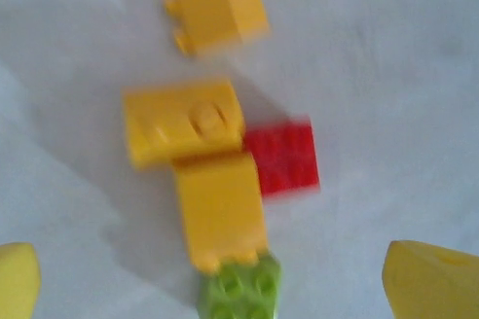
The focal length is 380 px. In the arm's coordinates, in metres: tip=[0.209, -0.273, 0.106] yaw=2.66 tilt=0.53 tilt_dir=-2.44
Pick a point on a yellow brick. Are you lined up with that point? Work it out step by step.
Yellow brick: pixel (220, 209)
Going straight down, the gripper lands at: (179, 214)
Error right in the picture ≈ 0.016 m
Error up in the picture ≈ 0.002 m
Picture right, in the arm's axes = (cos(yaw), sin(yaw)) = (cos(2.66), sin(2.66)) = (-0.886, 0.463)
Picture up, in the arm's axes = (-sin(yaw), cos(yaw)) = (-0.463, -0.886)
Move = error right × picture right + error up × picture up = 0.016 × (-0.886, 0.463) + 0.002 × (-0.463, -0.886) = (-0.015, 0.006) m
New position = tip + move = (0.209, -0.273) + (-0.015, 0.006) = (0.194, -0.267) m
Distance to move = √((-0.015)² + 0.006²) = 0.016 m
Lined up (within 0.02 m)? 0.016 < 0.02, so yes
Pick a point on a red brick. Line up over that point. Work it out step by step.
Red brick: pixel (283, 158)
Going straight down, the gripper lands at: (179, 214)
Error right in the picture ≈ 0.046 m
Error up in the picture ≈ 0.020 m
Picture right, in the arm's axes = (cos(yaw), sin(yaw)) = (cos(2.66), sin(2.66)) = (-0.886, 0.463)
Picture up, in the arm's axes = (-sin(yaw), cos(yaw)) = (-0.463, -0.886)
Move = error right × picture right + error up × picture up = 0.046 × (-0.886, 0.463) + 0.020 × (-0.463, -0.886) = (-0.050, 0.004) m
New position = tip + move = (0.209, -0.273) + (-0.050, 0.004) = (0.159, -0.269) m
Distance to move = √((-0.050)² + 0.004²) = 0.050 m
Lined up to begin with (within 0.02 m)? 0.050 ≥ 0.02, so no
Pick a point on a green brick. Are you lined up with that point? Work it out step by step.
Green brick: pixel (239, 297)
Going straight down, the gripper lands at: (179, 214)
Error right in the picture ≈ 0.028 m
Error up in the picture ≈ -0.041 m
Picture right, in the arm's axes = (cos(yaw), sin(yaw)) = (cos(2.66), sin(2.66)) = (-0.886, 0.463)
Picture up, in the arm's axes = (-sin(yaw), cos(yaw)) = (-0.463, -0.886)
Move = error right × picture right + error up × picture up = 0.028 × (-0.886, 0.463) + (-0.041) × (-0.463, -0.886) = (-0.006, 0.049) m
New position = tip + move = (0.209, -0.273) + (-0.006, 0.049) = (0.203, -0.224) m
Distance to move = √((-0.006)² + 0.049²) = 0.049 m
Lined up (within 0.02 m)? 0.049 ≥ 0.02, so no
